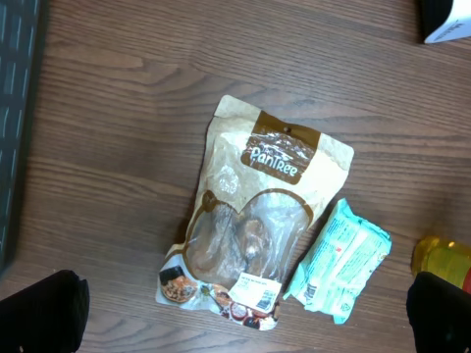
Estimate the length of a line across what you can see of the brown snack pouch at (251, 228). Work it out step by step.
Actual span ≈ 21.6 cm
Opposite edges: (222, 315), (287, 123)
Apparent span = sqrt((287 - 222)^2 + (315 - 123)^2) = 203 px
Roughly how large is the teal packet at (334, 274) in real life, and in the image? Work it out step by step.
Actual span ≈ 11.6 cm
Opposite edges: (312, 310), (367, 221)
Apparent span = sqrt((367 - 312)^2 + (310 - 221)^2) = 105 px
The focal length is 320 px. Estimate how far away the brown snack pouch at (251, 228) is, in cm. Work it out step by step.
Distance from the camera = focal length * actual span / apparent span = 320 * 21.6 / 203 = 34.0 cm
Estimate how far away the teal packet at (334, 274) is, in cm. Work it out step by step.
Distance from the camera = focal length * actual span / apparent span = 320 * 11.6 / 105 = 35.4 cm
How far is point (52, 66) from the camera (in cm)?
32.6
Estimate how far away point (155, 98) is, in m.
0.337
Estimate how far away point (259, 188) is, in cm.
33.7
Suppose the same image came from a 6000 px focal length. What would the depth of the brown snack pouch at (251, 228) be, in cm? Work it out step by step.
Distance from the camera = focal length * actual span / apparent span = 6000 * 21.6 / 203 = 638.4 cm
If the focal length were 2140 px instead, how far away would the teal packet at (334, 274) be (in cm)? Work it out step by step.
Distance from the camera = focal length * actual span / apparent span = 2140 * 11.6 / 105 = 236.4 cm
